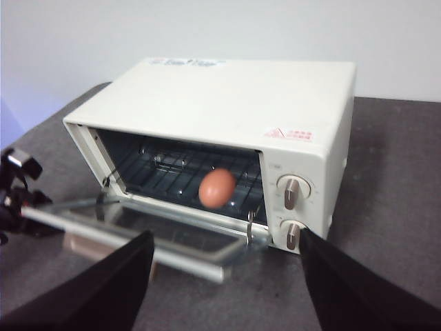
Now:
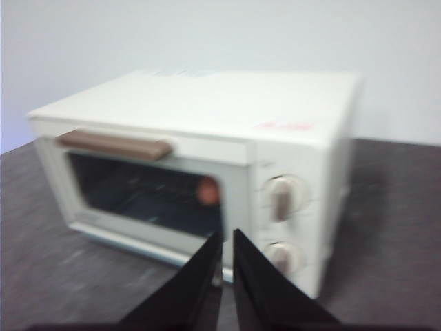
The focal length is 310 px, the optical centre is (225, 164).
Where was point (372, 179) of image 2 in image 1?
[372, 141]
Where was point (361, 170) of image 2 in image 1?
[362, 133]
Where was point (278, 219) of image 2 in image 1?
[289, 208]
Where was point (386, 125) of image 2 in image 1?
[386, 84]
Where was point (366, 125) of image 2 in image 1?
[368, 85]
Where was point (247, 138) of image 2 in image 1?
[260, 147]
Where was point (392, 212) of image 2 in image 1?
[388, 173]
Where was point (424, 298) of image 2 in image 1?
[411, 249]
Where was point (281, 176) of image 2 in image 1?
[289, 175]
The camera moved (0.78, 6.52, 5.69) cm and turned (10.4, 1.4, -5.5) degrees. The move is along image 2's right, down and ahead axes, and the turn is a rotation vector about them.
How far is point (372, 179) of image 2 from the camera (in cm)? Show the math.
Match in image 1: (372, 141)
Lens distortion: small
With the camera's turn undone = (372, 141) rotated by (-10.4, -1.4, 5.5) degrees = (363, 211)
Parallax in y = 211 − 179 = 32 px
Pixels from centre = 211 − 164 = 47 px
Depth = (focal length × move down − pixels from centre × move ahead) / parallax = (310 × 6.52 − 47 × 5.69) / 32 = (2021.2 − 267.43) / 32 = 1753.77 / 32 = 54.8 cm
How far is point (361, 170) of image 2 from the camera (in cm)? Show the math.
Match in image 1: (362, 133)
Lens distortion: small
With the camera's turn undone = (362, 133) rotated by (-10.4, -1.4, 5.5) degrees = (353, 202)
Parallax in y = 202 − 170 = 32 px
Pixels from centre = 202 − 164 = 38 px
Depth = (focal length × move down − pixels from centre × move ahead) / parallax = (310 × 6.52 − 38 × 5.69) / 32 = (2021.2 − 216.22) / 32 = 1804.98 / 32 = 56.4 cm
